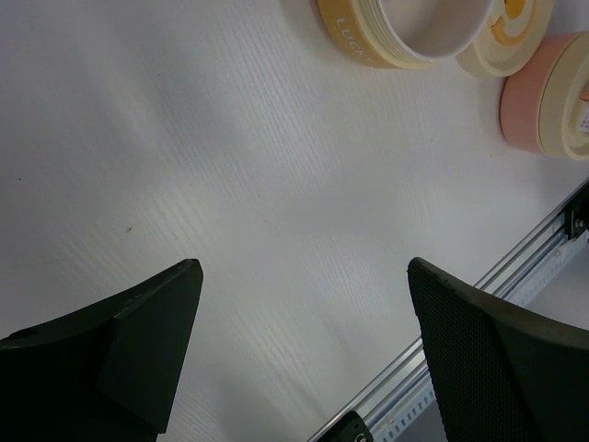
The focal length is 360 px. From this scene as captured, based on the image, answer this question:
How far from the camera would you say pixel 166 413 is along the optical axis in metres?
0.114

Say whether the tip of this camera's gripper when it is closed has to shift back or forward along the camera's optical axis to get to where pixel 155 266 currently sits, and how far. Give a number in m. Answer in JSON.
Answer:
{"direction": "forward", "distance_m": 0.085}

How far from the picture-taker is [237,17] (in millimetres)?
211

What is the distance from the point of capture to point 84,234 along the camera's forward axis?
0.676 ft

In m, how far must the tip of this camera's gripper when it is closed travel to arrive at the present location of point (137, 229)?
0.124

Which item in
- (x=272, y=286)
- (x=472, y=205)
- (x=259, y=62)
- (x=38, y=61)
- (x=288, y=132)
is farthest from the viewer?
(x=472, y=205)

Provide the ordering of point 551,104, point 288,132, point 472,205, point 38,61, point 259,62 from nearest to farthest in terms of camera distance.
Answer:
point 38,61, point 259,62, point 288,132, point 551,104, point 472,205

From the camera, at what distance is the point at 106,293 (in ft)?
0.730

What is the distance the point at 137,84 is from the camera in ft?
0.643

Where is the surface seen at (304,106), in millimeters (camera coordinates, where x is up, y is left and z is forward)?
(81, -3, 252)

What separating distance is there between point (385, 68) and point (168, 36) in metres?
0.146

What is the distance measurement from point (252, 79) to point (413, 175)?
0.178 m

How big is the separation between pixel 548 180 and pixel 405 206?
26.5 centimetres

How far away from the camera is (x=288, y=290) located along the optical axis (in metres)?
0.299

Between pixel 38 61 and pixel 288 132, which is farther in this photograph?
pixel 288 132

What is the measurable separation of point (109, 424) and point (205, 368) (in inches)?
8.31

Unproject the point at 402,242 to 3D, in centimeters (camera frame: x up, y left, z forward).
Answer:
(-2.1, -10.2, 35.5)

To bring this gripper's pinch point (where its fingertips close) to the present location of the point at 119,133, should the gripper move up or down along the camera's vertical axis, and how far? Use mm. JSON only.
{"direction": "up", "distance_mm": 68}

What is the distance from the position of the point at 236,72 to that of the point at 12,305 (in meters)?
0.186

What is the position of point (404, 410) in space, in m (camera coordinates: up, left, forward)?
(-0.243, -0.136, 0.460)

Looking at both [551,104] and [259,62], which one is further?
[551,104]

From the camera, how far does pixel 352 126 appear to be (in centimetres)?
27.9

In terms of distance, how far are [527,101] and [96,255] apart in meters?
0.388

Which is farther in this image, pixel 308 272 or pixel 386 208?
pixel 386 208

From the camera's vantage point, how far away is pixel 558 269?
572 millimetres

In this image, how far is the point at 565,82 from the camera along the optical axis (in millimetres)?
315

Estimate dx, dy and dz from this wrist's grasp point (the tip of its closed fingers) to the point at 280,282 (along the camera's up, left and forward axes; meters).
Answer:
(-0.030, 0.016, 0.142)
